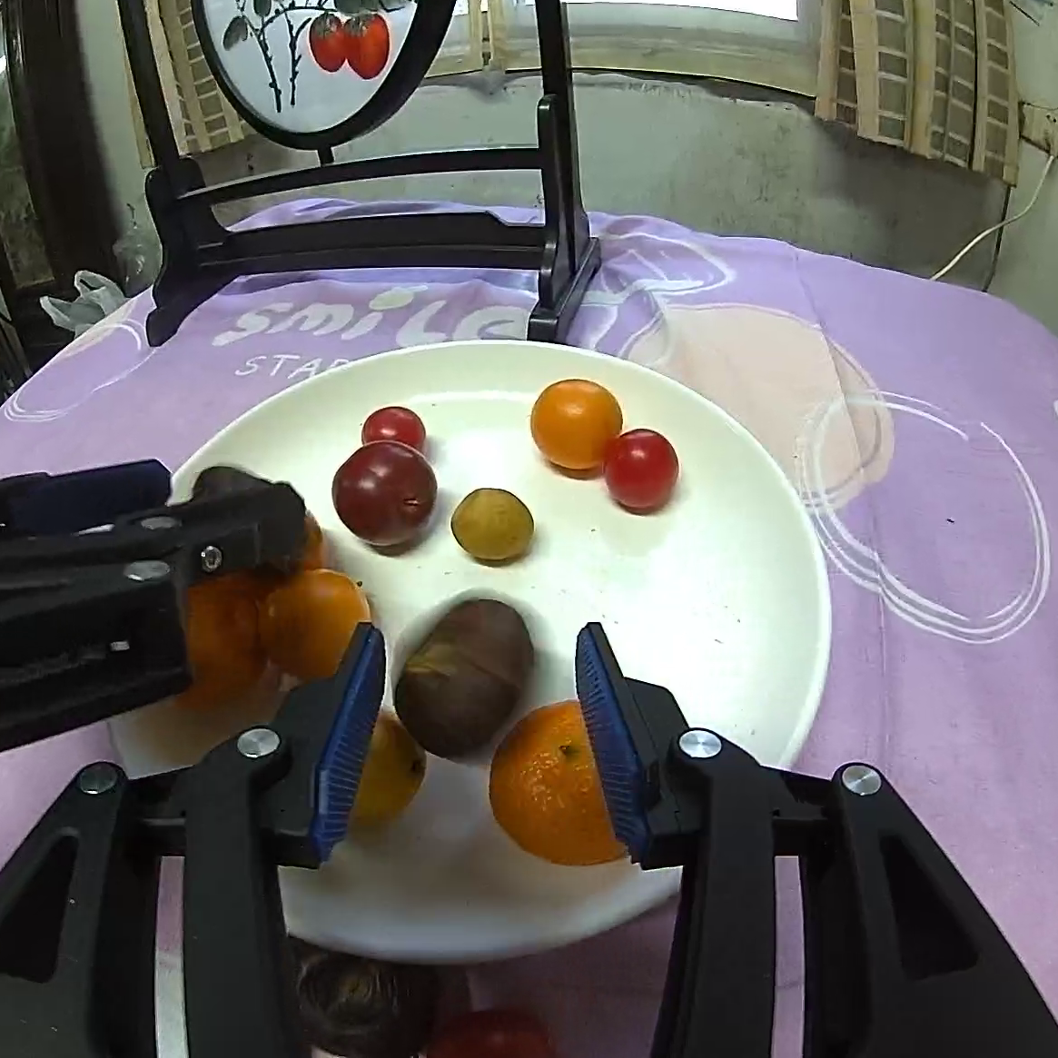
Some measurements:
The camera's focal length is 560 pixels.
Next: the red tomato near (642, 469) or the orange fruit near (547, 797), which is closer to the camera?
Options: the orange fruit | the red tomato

the orange fruit

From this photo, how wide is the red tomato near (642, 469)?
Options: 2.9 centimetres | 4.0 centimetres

2.9 centimetres

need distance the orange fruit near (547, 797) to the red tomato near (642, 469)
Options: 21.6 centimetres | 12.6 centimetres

12.6 centimetres

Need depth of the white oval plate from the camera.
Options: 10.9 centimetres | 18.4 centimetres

18.4 centimetres

